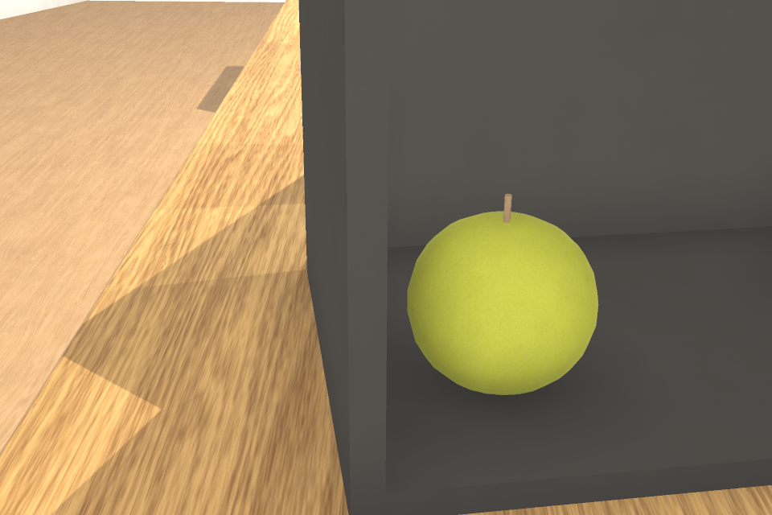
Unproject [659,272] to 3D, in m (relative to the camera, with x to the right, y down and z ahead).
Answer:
(0.131, 0.007, 0.455)

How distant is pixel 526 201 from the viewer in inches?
18.93

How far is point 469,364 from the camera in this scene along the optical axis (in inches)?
13.02

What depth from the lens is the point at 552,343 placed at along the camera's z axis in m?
0.33

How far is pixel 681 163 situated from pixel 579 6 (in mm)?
101

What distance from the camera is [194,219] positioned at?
1.777 feet

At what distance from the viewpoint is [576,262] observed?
0.34 metres

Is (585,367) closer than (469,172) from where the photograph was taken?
Yes

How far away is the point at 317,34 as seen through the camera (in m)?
0.33

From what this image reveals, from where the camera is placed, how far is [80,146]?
2697mm

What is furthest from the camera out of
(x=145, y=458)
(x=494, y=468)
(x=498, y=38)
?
(x=498, y=38)

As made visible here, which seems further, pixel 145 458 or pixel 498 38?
pixel 498 38

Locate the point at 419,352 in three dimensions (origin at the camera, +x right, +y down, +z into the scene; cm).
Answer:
(1.4, 3.9, 38.5)

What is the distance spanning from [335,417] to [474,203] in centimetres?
17.0

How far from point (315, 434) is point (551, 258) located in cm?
10.8

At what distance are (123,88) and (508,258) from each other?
3.17m

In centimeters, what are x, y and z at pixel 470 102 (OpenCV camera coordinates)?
(4.0, -7.4, 45.5)

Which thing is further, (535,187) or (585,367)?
(535,187)

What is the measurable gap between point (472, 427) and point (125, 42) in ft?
12.85

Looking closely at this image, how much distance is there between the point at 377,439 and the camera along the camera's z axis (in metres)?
0.29

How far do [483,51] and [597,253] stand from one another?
0.12 m

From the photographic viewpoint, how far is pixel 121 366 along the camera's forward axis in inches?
15.56

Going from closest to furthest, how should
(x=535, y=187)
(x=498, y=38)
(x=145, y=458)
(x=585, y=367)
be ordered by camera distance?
(x=145, y=458) → (x=585, y=367) → (x=498, y=38) → (x=535, y=187)
